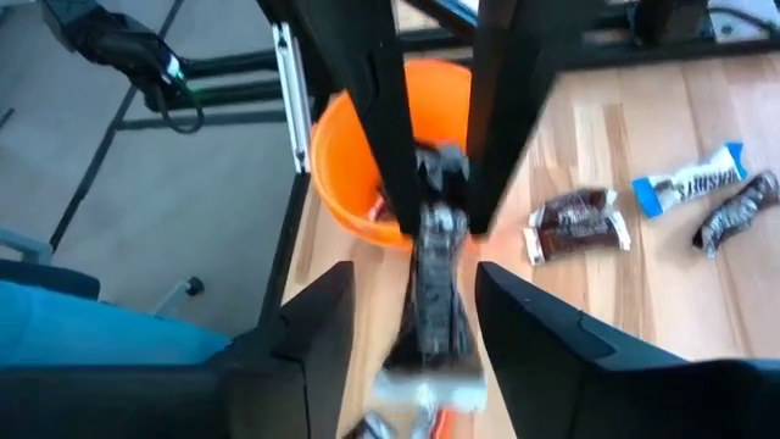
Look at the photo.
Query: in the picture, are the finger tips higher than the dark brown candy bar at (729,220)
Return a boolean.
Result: False.
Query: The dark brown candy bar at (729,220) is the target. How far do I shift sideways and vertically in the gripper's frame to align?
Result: Right: 9.8 in, down: 2.0 in.
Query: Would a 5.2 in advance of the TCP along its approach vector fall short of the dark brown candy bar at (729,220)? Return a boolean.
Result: True
